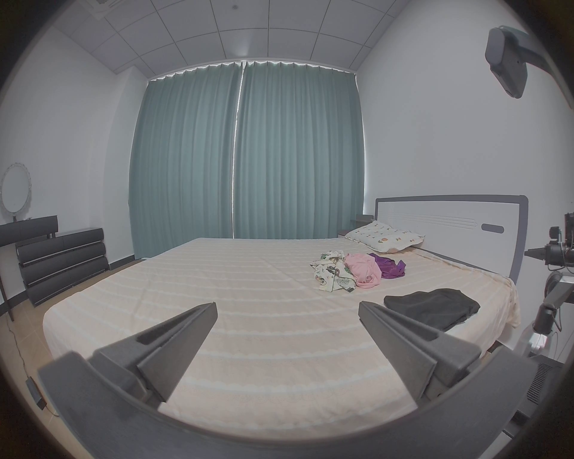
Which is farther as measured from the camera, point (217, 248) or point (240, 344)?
point (217, 248)

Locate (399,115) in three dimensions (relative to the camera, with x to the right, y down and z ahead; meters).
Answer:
(1.132, -1.145, 1.107)

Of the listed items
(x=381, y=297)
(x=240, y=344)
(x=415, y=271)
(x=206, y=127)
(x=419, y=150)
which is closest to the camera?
(x=240, y=344)

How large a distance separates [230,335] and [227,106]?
2333mm

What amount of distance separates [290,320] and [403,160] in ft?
5.381

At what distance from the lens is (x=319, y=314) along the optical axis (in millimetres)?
427

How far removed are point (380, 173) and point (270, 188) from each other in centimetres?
131.3

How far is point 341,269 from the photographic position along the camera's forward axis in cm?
62.5

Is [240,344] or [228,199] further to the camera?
[228,199]

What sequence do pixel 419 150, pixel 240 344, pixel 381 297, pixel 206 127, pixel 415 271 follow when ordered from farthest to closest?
1. pixel 206 127
2. pixel 419 150
3. pixel 415 271
4. pixel 381 297
5. pixel 240 344

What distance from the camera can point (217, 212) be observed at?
1.789m

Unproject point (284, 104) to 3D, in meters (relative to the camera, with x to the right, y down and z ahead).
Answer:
(-0.029, -1.630, 1.672)

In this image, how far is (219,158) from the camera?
1.696 meters

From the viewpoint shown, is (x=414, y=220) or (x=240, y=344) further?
(x=414, y=220)

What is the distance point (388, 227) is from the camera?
1340mm

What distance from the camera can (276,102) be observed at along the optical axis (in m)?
1.659

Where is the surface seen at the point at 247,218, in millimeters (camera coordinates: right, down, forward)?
(-468, -140, 1845)

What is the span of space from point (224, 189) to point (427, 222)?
2058 millimetres

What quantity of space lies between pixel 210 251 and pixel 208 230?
895 mm

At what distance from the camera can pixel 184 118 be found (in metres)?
1.558

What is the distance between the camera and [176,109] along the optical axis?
151.8 centimetres

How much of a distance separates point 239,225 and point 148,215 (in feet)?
4.413

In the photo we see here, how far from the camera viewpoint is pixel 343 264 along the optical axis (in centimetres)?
65.7
